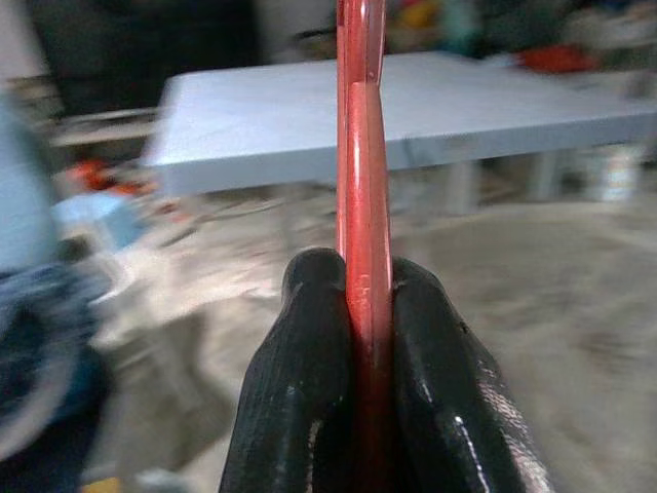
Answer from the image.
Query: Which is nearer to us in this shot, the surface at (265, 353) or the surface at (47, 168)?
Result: The surface at (265, 353) is closer.
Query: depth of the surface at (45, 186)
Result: 897 mm, roughly.
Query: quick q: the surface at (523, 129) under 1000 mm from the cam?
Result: yep
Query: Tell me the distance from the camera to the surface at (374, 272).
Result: It's 78 mm away.
